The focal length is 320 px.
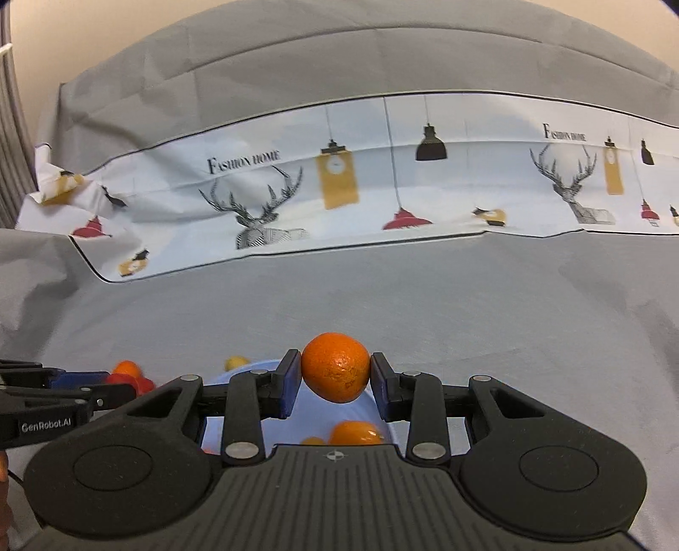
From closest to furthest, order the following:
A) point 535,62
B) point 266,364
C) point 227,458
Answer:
point 227,458
point 266,364
point 535,62

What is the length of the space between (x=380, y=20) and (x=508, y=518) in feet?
1.982

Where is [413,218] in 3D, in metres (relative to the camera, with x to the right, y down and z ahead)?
(0.124, -0.111, 0.507)

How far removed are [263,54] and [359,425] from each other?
21.89 inches

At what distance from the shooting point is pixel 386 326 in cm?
34.4

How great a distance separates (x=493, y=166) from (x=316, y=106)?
0.336m

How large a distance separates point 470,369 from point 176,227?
0.553m

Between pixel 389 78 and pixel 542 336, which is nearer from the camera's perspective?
pixel 542 336

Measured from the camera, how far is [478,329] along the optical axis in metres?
0.320

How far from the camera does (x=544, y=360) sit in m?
0.271

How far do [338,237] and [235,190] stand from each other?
0.696 ft

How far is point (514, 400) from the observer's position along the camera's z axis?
7.7cm

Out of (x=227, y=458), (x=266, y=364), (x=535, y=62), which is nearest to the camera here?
(x=227, y=458)

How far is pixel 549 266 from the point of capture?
14.89 inches

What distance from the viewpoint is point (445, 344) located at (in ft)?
1.027

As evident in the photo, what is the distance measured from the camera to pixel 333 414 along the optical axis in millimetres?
264

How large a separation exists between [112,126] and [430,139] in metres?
0.609

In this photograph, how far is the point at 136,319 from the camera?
388mm

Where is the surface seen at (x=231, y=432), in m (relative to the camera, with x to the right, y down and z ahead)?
(-0.024, 0.033, 0.063)

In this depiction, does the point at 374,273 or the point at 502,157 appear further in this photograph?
the point at 502,157

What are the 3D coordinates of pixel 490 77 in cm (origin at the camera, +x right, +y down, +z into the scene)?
(27.2, -37.2, 42.5)

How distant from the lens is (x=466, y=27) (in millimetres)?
385
